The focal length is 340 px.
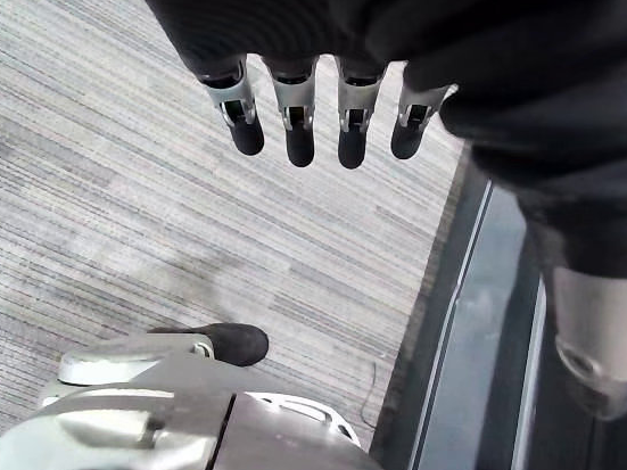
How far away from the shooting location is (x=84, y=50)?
23.84 inches

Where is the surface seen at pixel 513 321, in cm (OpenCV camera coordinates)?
(33.6, 14.5, 55.7)

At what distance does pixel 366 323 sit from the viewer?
2.087ft

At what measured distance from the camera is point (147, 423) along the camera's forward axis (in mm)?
122

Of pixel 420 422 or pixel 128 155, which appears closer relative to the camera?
pixel 420 422

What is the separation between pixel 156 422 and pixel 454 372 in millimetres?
495

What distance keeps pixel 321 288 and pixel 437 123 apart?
0.467m

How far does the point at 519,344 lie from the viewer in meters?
0.549

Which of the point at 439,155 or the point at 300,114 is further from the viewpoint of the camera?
the point at 439,155

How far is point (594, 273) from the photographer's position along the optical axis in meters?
0.065

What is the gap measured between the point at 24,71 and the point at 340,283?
605 mm

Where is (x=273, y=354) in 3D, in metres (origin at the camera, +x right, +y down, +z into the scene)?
(-0.064, 0.200, 0.584)

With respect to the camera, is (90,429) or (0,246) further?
(0,246)

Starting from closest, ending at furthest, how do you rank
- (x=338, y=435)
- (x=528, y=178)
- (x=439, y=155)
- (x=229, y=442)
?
(x=528, y=178) < (x=229, y=442) < (x=338, y=435) < (x=439, y=155)

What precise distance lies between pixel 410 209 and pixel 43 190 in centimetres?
62.1

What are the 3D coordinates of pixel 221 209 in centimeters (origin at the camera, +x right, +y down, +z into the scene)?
(-15.4, -4.2, 60.9)

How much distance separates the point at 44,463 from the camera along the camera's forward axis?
0.369 ft

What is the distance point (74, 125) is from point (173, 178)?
16.0cm

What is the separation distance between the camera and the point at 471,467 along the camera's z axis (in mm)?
486

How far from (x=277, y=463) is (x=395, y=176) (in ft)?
2.186

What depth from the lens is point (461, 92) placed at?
65 millimetres

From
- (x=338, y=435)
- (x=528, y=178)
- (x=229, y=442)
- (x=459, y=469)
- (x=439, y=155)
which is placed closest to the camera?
(x=528, y=178)

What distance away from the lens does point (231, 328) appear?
1.787 feet
